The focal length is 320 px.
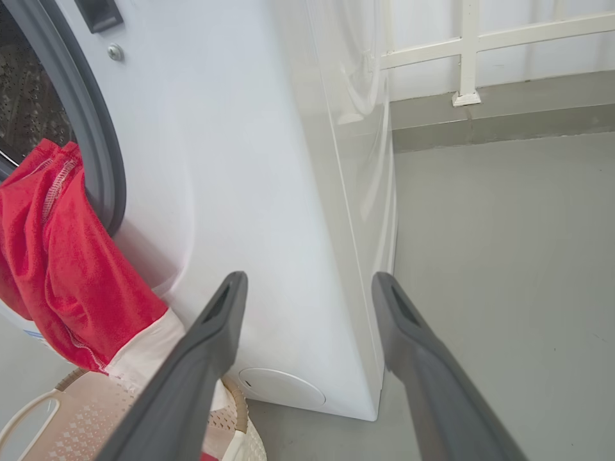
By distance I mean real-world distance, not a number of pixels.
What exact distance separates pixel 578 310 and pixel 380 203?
1.065 feet

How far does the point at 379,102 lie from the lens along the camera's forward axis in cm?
40.7

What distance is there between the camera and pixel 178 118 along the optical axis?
169mm

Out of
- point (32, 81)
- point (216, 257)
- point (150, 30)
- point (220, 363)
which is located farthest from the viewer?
point (32, 81)

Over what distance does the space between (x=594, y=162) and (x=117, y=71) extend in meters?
0.89

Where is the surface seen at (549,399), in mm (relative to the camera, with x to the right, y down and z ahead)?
(285, 199, 351)

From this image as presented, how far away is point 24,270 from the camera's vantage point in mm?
263

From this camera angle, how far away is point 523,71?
3.155ft

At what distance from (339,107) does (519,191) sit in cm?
62.9

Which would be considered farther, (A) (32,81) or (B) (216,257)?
(A) (32,81)

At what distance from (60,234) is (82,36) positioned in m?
0.16

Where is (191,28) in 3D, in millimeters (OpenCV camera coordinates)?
(-49, -86, 137)

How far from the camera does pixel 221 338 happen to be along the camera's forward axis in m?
0.08

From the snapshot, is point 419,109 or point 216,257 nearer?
point 216,257

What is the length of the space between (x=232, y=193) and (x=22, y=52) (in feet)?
1.81

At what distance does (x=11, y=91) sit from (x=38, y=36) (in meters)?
0.43

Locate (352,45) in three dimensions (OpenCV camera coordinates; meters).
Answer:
(0.035, -0.147, 0.260)

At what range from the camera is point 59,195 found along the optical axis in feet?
0.89

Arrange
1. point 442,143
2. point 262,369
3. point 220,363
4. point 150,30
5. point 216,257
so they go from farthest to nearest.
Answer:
point 442,143, point 262,369, point 216,257, point 150,30, point 220,363

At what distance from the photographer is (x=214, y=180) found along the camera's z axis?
18.5 cm

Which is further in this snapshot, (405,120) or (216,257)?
(405,120)

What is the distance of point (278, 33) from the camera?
0.445ft

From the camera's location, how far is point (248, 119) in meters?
0.16
